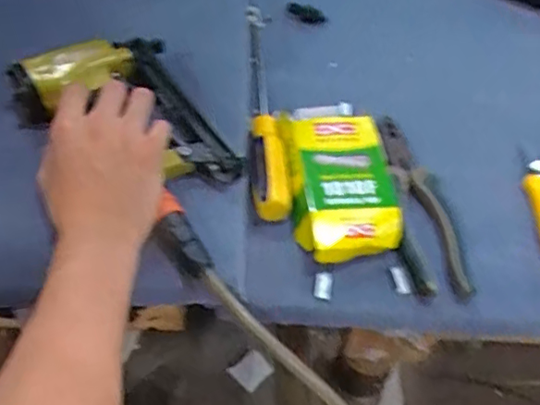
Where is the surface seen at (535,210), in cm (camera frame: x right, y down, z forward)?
(24.0, 0.7, 51.8)

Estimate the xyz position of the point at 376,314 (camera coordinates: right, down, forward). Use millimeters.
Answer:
(85, 89, 458)

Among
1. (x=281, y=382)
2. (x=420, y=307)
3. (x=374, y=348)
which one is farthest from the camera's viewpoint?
(x=281, y=382)

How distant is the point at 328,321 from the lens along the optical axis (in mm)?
457

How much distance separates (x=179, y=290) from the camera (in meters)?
0.431

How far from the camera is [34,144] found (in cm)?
55.7

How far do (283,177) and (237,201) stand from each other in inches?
1.85

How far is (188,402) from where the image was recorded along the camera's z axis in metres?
1.192

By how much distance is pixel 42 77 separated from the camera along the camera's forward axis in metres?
0.569

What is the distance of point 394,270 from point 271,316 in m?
0.107

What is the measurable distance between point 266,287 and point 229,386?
2.667ft

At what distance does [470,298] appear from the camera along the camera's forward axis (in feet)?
1.480

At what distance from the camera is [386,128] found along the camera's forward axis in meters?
0.574

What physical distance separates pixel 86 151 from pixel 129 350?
865 millimetres

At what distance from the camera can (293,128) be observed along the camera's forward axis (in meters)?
0.552

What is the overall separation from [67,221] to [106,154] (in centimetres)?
5.7

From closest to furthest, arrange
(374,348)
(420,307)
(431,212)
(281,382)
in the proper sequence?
(420,307) → (431,212) → (374,348) → (281,382)

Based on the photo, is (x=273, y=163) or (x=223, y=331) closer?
(x=273, y=163)

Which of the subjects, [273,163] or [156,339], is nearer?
[273,163]

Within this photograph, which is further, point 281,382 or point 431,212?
point 281,382

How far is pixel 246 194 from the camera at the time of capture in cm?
49.2

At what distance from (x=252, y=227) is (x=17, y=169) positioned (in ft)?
0.768

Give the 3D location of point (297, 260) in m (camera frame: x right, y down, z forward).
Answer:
(0.022, 0.046, 0.463)
